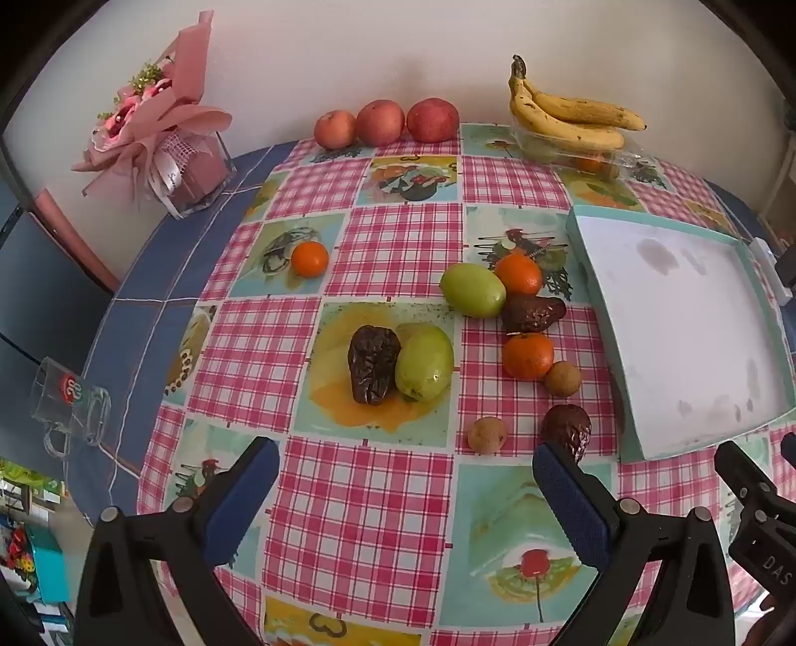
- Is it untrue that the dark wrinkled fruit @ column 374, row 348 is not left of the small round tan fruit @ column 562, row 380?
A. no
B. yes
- B
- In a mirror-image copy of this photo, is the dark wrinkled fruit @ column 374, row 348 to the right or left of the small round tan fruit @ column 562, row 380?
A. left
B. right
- B
